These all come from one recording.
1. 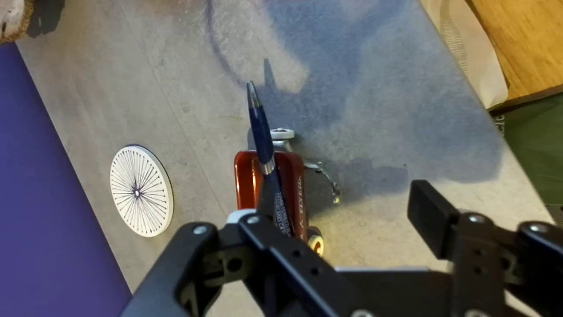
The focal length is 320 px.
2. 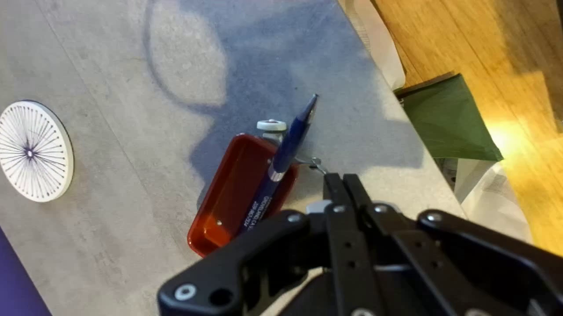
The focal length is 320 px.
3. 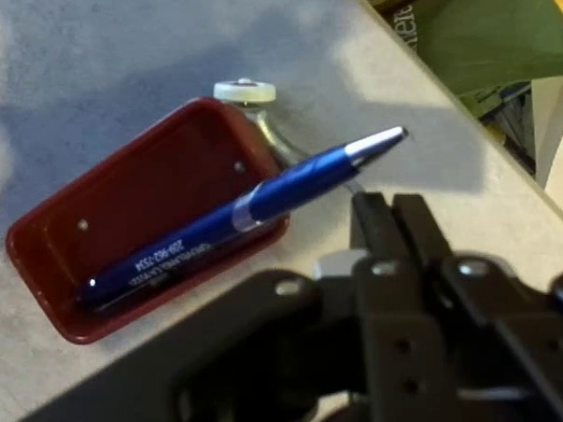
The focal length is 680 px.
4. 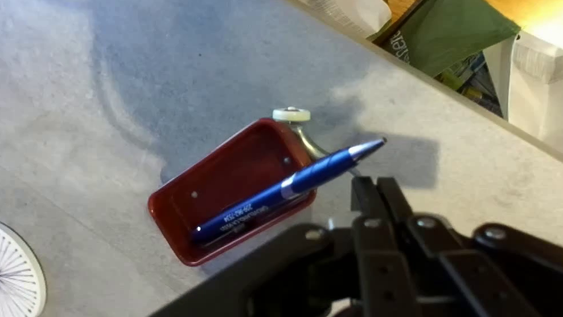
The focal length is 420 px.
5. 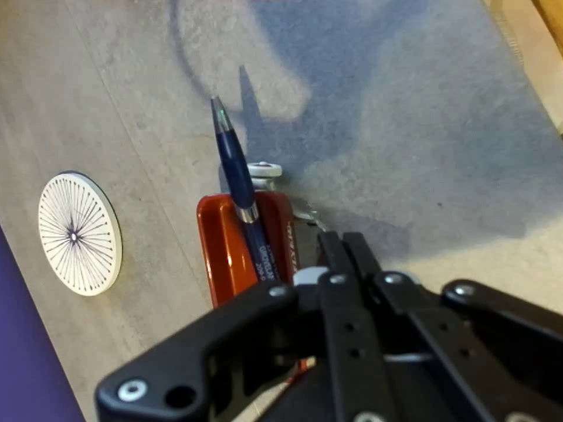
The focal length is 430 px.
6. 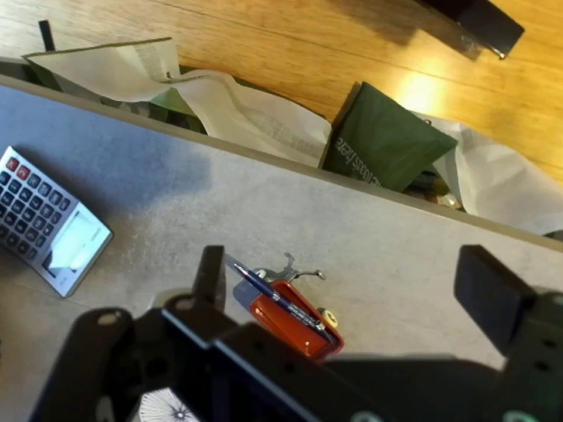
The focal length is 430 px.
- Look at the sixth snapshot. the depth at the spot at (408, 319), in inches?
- 18.8 inches
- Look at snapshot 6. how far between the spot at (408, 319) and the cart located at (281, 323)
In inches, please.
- 5.6 inches
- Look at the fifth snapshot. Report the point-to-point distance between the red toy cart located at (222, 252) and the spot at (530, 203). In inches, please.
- 5.6 inches
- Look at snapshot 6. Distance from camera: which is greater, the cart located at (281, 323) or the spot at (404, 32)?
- the spot at (404, 32)
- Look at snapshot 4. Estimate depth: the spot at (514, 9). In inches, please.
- 33.8 inches
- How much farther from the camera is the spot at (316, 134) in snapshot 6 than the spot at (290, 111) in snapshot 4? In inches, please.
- 31.4 inches
